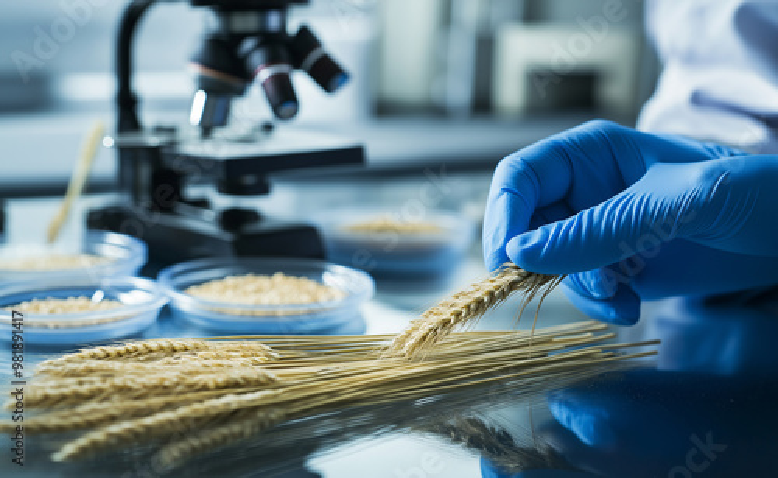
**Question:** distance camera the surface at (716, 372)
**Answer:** Depth: 53.8 centimeters.

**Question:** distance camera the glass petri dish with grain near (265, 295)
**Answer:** Depth: 58.9 centimeters.

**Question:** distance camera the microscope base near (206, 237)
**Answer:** Depth: 65.6 centimeters.

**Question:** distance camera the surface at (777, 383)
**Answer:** Depth: 53.0 centimeters.

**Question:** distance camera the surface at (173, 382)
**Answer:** Depth: 45.0 centimeters.

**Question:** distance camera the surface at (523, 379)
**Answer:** Depth: 51.9 centimeters.

